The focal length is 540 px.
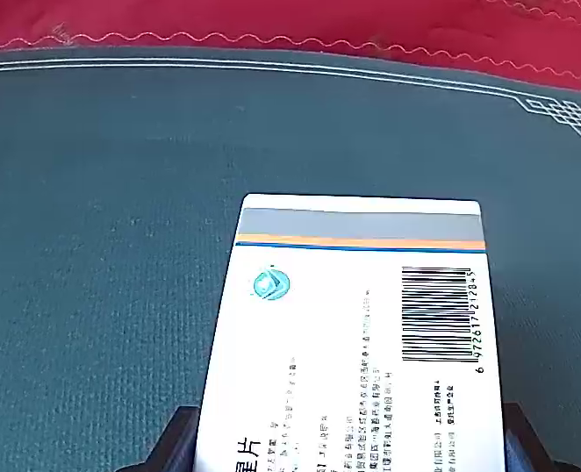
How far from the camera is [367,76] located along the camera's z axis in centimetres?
41.4

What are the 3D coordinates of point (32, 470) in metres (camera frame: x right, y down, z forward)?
(-0.083, 0.071, 0.145)

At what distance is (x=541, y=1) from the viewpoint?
22.55 inches

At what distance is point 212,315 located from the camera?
20.6cm

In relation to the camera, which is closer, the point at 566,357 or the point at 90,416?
the point at 90,416

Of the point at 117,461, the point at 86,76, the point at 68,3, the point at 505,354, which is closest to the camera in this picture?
the point at 117,461

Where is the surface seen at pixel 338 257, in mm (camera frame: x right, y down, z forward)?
(12, 6, 140)

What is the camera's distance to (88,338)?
0.188 m

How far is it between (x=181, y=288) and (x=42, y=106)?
18.1 cm

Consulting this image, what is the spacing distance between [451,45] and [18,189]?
488mm

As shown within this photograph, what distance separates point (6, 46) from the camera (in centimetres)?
44.9

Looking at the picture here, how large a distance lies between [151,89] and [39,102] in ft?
0.249

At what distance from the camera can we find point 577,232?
0.296 metres

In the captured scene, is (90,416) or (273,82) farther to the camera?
(273,82)

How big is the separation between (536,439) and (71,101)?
32.0 cm

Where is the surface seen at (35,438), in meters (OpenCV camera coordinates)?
(-0.085, 0.063, 0.154)

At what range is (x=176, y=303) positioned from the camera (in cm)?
20.9

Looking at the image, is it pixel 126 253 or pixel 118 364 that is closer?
pixel 118 364

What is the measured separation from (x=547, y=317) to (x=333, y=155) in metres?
0.150

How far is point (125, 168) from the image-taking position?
273 millimetres

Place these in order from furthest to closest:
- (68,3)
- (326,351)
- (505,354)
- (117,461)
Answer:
(68,3)
(505,354)
(117,461)
(326,351)

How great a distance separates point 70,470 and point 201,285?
0.307 ft

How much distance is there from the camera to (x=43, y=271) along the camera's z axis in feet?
0.689
